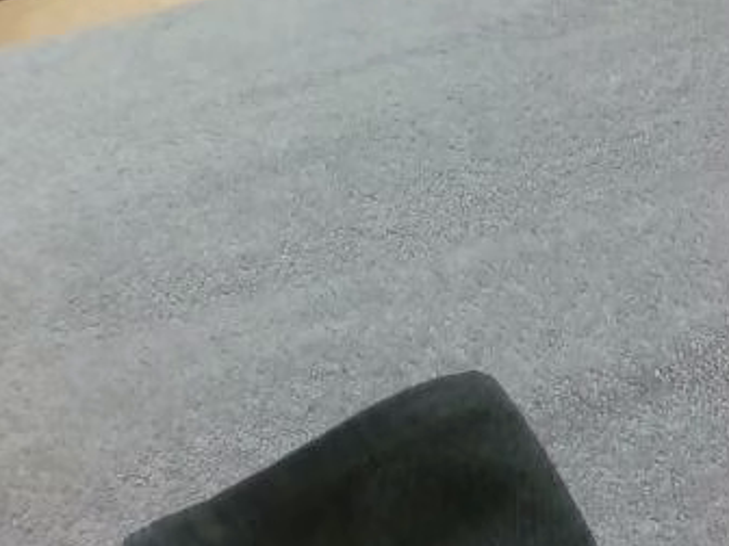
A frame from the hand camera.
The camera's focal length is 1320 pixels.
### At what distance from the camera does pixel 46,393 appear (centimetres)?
36.9 centimetres from the camera.

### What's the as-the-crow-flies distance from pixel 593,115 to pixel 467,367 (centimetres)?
That's roughly 10.6 centimetres.

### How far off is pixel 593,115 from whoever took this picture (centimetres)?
Its depth is about 40.9 centimetres.

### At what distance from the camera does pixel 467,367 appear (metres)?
Roughly 0.348 metres.

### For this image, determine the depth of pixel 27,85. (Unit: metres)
Roughly 0.483 metres.

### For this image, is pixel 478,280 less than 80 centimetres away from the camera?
yes

